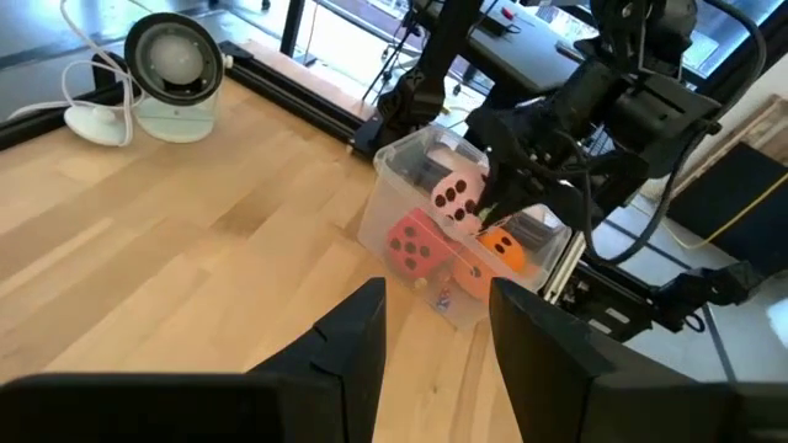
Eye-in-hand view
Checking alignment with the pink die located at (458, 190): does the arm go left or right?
right
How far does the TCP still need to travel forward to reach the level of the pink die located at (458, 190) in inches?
approx. 16.9 in
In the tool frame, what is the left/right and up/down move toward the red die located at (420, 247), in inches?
0.7 in right, then 6.1 in down
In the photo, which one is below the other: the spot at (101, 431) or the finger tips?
the spot at (101, 431)
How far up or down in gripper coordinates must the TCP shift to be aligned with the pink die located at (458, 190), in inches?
3.3 in down
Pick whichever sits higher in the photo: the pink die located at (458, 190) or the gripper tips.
the pink die located at (458, 190)
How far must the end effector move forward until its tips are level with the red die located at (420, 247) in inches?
approx. 15.7 in
